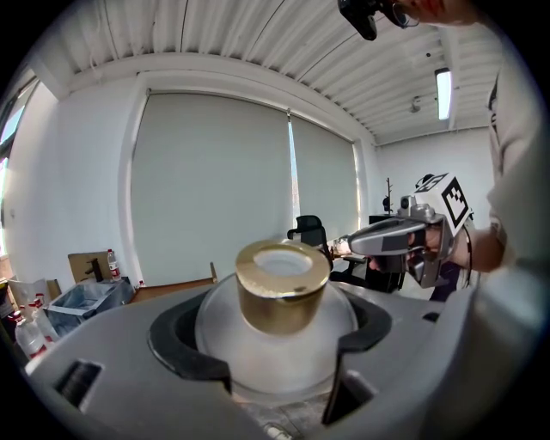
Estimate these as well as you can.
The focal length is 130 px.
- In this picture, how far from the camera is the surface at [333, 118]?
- 1.85 meters
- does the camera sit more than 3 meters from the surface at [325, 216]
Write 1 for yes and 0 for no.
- 0
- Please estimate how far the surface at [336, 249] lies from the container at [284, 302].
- 2.43 meters
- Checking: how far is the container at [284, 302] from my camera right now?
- 0.06 meters
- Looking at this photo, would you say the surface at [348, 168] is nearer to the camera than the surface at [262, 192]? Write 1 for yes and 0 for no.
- 0
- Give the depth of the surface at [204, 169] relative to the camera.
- 1.15 meters
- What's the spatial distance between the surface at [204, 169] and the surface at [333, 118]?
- 2.30 meters
